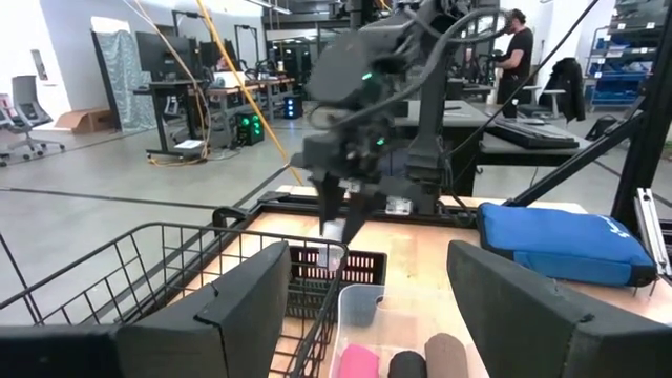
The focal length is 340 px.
[request] Straight-line distance, gripper fingertips to the pink roll at (x=360, y=355), in inches?
[reply] ~10.4 in.
[request] How far is it from the fingertips to the brown roll at (x=444, y=348), in inches?
[reply] ~10.8 in.
